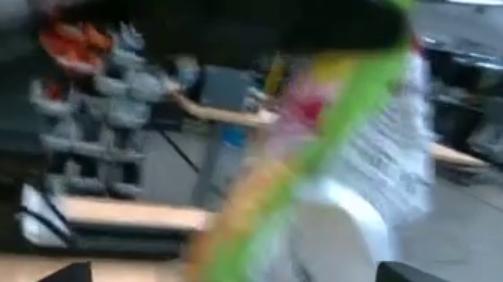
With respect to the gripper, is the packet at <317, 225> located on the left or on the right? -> right
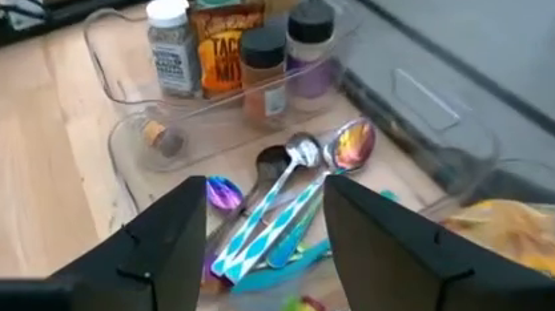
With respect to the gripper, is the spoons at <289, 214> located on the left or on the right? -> right
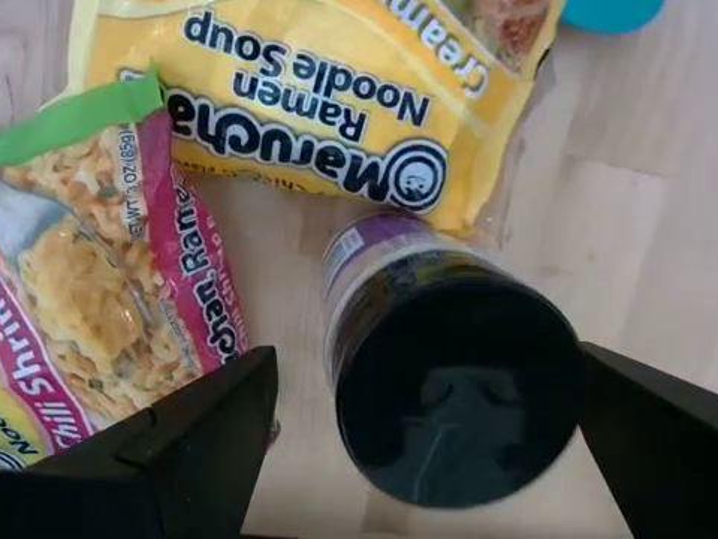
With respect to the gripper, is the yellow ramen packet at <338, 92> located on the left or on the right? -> left
